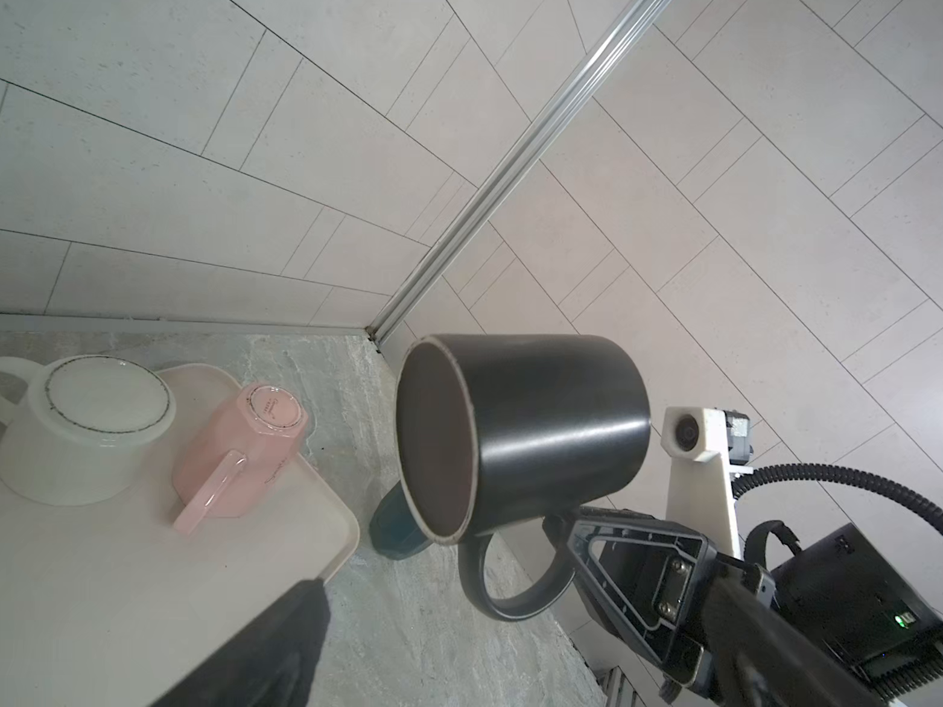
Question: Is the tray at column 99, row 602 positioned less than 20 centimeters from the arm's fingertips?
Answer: no

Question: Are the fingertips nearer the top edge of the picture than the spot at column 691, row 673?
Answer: yes

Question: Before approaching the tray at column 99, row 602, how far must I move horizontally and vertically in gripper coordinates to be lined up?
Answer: 30.3 centimeters to the left and 18.7 centimeters down

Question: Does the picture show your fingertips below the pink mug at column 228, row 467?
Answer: yes

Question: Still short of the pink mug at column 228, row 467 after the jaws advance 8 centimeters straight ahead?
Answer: yes

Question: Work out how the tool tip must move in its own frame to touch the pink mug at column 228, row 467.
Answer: 24.7 centimeters to the left, 14.1 centimeters down and 20.7 centimeters forward

